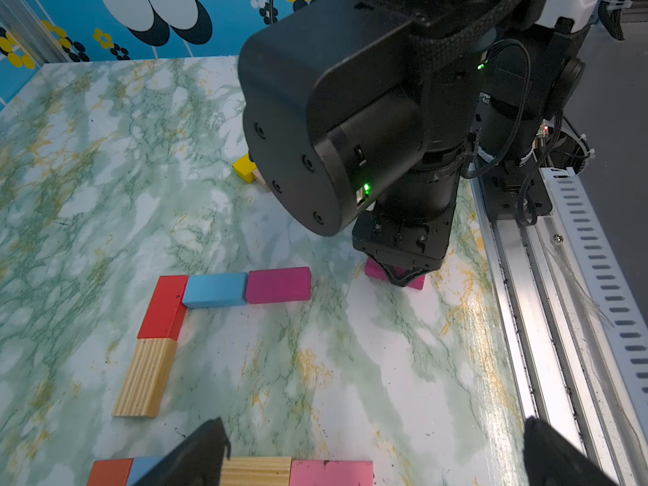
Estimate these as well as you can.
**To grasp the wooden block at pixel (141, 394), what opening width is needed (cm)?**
Around 3.3 centimeters across.

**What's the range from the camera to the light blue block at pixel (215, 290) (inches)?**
Roughly 11.9 inches.

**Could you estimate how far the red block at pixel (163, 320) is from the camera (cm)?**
It's roughly 28.8 centimeters from the lens.

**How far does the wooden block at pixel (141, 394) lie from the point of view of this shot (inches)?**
That's 10.1 inches.

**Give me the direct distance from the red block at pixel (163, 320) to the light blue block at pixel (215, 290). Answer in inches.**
Close to 2.0 inches.

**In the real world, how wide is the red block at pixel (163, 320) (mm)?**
It's about 35 millimeters across.

